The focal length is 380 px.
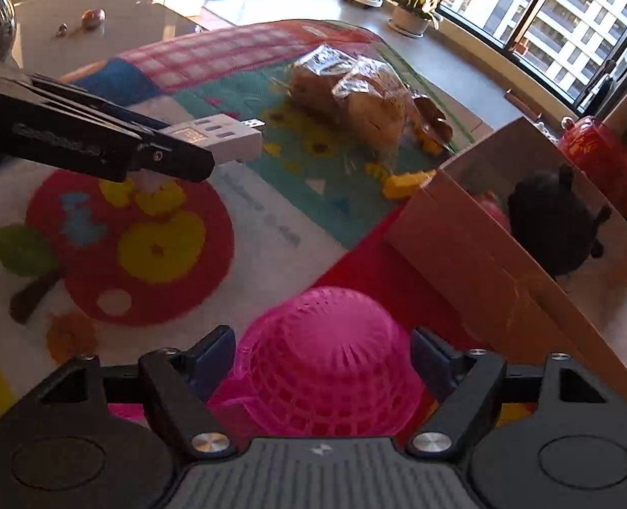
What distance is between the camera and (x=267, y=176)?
24.9 centimetres

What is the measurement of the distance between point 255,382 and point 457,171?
18.6 centimetres

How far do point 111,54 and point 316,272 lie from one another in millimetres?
544

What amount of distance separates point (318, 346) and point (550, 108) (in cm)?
281.0

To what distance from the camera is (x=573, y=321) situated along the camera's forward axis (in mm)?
172

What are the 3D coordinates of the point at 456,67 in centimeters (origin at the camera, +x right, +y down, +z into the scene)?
(94.1, -124.1, 215.5)

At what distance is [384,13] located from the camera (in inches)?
95.30

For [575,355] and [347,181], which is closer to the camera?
[575,355]

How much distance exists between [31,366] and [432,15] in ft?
9.33

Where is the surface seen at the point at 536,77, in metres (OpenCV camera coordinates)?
(1.601, -1.277, 2.150)

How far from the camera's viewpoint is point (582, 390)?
0.226ft

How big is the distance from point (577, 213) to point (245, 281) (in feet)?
0.81

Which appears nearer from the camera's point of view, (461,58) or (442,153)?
(442,153)

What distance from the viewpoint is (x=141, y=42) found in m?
0.53

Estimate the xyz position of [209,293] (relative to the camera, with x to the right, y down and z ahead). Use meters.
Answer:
(-0.054, 0.020, 0.189)

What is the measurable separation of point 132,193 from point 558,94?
112.27 inches

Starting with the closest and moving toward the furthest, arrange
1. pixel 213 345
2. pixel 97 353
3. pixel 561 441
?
pixel 561 441, pixel 213 345, pixel 97 353

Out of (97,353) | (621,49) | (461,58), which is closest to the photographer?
(97,353)

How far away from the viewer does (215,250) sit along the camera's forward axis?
20.5cm

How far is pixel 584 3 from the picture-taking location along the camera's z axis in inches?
65.74

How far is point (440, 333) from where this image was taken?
21.7 centimetres

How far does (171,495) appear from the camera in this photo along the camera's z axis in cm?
4.5

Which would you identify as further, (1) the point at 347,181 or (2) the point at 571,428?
(1) the point at 347,181
